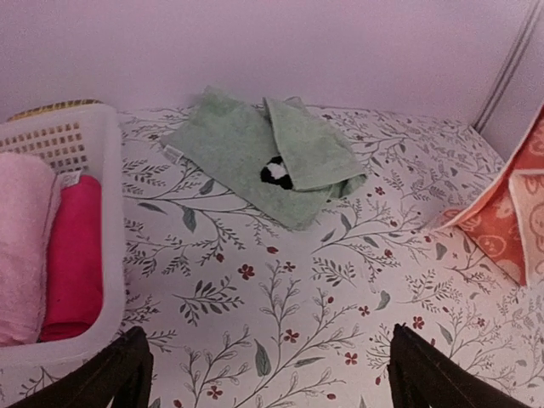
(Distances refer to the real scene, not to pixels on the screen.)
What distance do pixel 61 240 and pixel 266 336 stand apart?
19.6cm

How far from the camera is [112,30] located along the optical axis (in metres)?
0.339

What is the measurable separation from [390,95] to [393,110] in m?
0.045

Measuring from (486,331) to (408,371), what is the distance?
311 mm

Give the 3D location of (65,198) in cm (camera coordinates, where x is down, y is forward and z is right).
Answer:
(-0.1, 22.2, -18.7)

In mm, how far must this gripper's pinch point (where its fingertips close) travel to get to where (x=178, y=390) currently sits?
168

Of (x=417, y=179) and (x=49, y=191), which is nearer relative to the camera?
(x=49, y=191)

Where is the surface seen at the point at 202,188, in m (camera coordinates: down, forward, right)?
(-0.014, 0.355, -0.083)

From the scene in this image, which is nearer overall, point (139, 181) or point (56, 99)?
point (139, 181)

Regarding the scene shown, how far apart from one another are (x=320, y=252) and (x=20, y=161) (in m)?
0.310

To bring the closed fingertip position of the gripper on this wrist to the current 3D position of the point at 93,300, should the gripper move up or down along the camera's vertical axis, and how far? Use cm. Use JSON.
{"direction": "down", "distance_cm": 2.1}

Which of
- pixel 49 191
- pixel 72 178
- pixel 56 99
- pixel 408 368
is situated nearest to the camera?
pixel 408 368

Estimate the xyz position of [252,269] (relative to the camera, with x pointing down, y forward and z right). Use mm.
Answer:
(72, 291, -18)

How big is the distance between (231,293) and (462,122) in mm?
773

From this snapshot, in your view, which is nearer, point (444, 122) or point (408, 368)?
point (408, 368)

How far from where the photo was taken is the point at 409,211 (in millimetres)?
389

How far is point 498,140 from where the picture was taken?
0.631 meters

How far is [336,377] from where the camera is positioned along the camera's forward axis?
0.225m

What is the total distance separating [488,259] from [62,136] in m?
0.594

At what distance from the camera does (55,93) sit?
14.74 inches

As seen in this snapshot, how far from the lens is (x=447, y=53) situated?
1.649 feet

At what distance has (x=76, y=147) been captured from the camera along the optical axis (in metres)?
0.280

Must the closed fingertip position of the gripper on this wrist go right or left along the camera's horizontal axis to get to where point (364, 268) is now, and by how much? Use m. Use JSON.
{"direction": "right", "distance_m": 0.107}

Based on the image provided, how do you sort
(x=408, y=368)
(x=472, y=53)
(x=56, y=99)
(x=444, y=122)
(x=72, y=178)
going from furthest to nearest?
1. (x=444, y=122)
2. (x=472, y=53)
3. (x=56, y=99)
4. (x=72, y=178)
5. (x=408, y=368)

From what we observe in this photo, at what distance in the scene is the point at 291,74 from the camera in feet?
1.584

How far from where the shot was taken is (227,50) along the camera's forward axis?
42.2 cm

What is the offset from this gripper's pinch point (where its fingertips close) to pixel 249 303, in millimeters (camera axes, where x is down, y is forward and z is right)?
(47, 171, -19)
